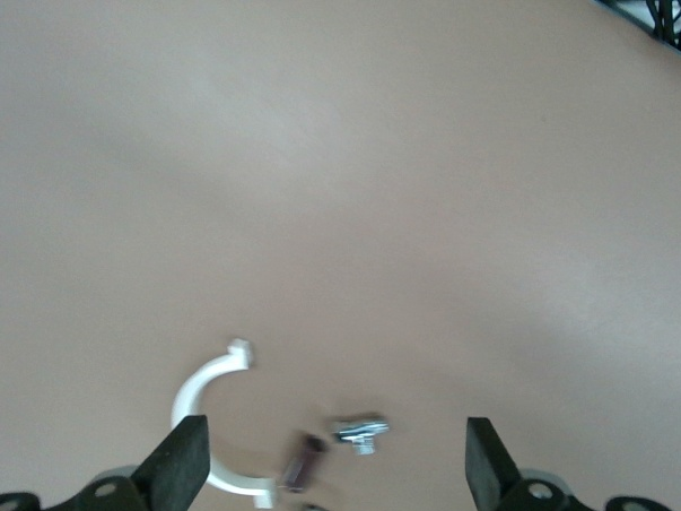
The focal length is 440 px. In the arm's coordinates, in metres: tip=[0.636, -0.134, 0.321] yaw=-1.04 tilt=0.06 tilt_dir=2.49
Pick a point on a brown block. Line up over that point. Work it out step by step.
Brown block: pixel (300, 460)
Spot straight below the gripper: (371, 300)
Gap right in the image: about -0.082 m
Gap up in the image: about -0.178 m
Image right, in the arm's axes = (cos(yaw), sin(yaw)) = (cos(-1.04), sin(-1.04)) = (0.506, -0.862)
Image up, in the arm's axes = (-sin(yaw), cos(yaw)) = (0.862, 0.506)
Move = gap right * image right + gap up * image up = -0.082 * (0.506, -0.862) + (-0.178) * (0.862, 0.506) = (-0.195, -0.019) m
Target = tip + move = (0.636, -0.134) + (-0.195, -0.019) = (0.441, -0.153) m
Distance to move = sqrt((-0.195)^2 + (-0.019)^2) = 0.196 m
Lined up before moving (within 0.02 m)? 0.196 >= 0.02, so no
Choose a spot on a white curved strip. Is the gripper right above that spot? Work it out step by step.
White curved strip: pixel (188, 392)
Spot straight below the gripper: (371, 300)
Gap right in the image: about -0.210 m
Gap up in the image: about -0.101 m
Image right, in the arm's axes = (cos(yaw), sin(yaw)) = (cos(-1.04), sin(-1.04)) = (0.506, -0.862)
Image up, in the arm's axes = (-sin(yaw), cos(yaw)) = (0.862, 0.506)
Move = gap right * image right + gap up * image up = -0.210 * (0.506, -0.862) + (-0.101) * (0.862, 0.506) = (-0.193, 0.130) m
Target = tip + move = (0.636, -0.134) + (-0.193, 0.130) = (0.443, -0.004) m
Distance to move = sqrt((-0.193)^2 + 0.130^2) = 0.233 m
Lined up (within 0.02 m)? 0.233 >= 0.02, so no
